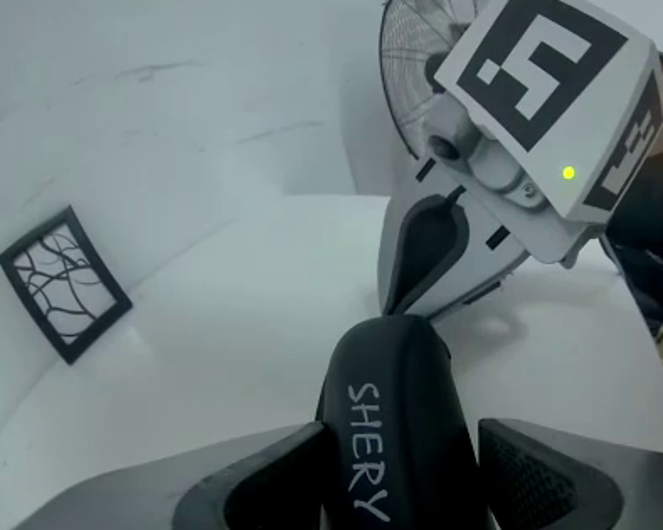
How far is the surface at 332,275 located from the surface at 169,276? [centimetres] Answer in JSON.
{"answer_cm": 25.0}
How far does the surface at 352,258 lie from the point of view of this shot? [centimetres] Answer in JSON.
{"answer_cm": 30.3}
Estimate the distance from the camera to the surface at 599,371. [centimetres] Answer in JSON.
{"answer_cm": 10.6}
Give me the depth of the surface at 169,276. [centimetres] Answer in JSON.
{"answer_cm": 35.9}
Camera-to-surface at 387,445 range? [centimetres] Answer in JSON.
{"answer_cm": 8.5}
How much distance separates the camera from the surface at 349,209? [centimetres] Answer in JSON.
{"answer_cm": 44.1}
